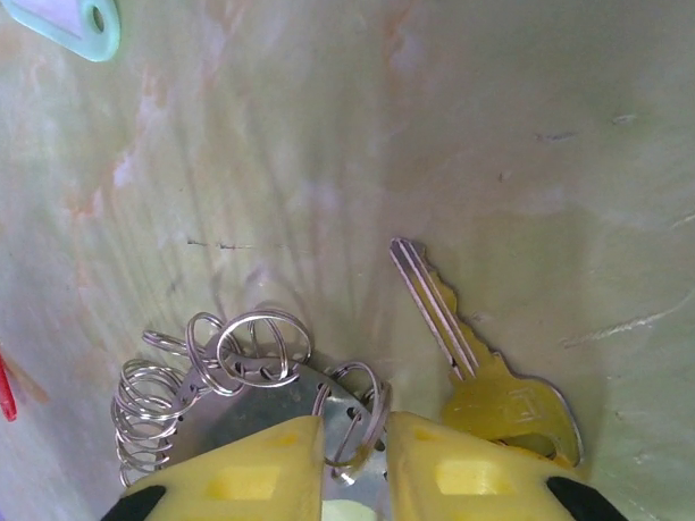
Depth to pixel (528, 41), please.
Options: 4.2 centimetres | 6.3 centimetres | 14.1 centimetres | 9.4 centimetres
=> 6.3 centimetres
So how far away from us is pixel (33, 477) in this picture?
Options: 32.0 centimetres | 55.2 centimetres
=> 32.0 centimetres
Depth of the yellow key at (486, 381) from the viewer?
Options: 15.3 centimetres | 8.5 centimetres | 4.8 centimetres
=> 8.5 centimetres
